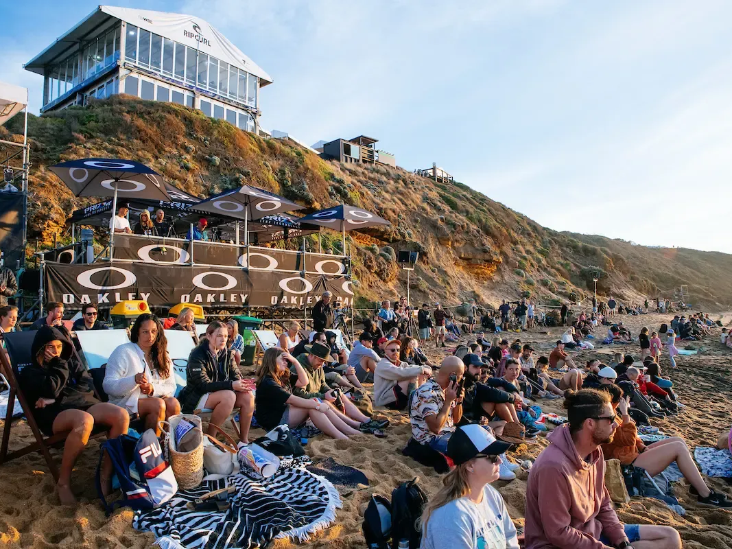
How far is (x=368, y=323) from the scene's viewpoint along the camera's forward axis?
520 inches

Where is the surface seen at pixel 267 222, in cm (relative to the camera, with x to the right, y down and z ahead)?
(-339, -177, 1628)

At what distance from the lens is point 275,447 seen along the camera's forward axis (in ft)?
14.2

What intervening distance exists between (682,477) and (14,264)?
36.3ft

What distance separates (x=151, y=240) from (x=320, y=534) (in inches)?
348

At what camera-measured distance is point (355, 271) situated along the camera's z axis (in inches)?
955

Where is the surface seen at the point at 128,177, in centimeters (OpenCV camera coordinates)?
(-520, -213, 1032)

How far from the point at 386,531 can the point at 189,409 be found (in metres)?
2.63

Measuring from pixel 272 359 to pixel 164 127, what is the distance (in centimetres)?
2188

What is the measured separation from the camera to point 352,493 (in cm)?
383

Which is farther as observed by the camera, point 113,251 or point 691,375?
point 691,375

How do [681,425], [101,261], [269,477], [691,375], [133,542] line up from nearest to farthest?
[133,542] < [269,477] < [681,425] < [101,261] < [691,375]

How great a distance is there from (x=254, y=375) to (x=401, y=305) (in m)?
9.36

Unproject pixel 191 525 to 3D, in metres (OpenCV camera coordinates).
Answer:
(-1.12, 1.61, 3.03)

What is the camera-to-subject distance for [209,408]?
4506mm

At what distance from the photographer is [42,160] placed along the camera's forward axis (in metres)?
18.2

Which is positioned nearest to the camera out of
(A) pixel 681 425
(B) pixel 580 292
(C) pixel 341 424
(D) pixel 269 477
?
(D) pixel 269 477

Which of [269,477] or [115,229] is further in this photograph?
[115,229]

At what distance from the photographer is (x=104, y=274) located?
30.8 feet

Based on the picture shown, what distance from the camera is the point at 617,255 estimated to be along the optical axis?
48852 mm

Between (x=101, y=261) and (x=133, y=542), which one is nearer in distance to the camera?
(x=133, y=542)

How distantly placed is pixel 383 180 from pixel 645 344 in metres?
23.6

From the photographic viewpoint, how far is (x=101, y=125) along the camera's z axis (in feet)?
70.4
